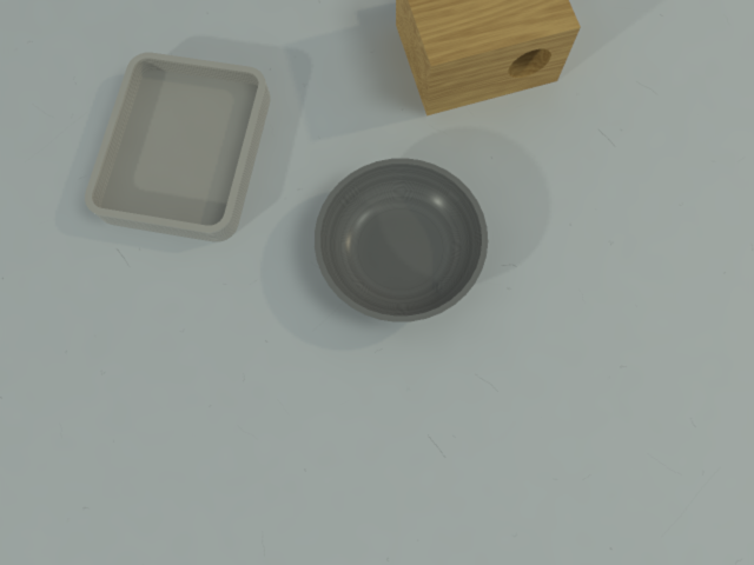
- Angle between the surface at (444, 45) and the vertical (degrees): 90
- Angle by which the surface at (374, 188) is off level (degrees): 48
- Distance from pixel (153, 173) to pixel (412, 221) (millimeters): 145
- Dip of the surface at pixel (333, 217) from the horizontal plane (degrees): 56
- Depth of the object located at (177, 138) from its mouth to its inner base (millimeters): 11
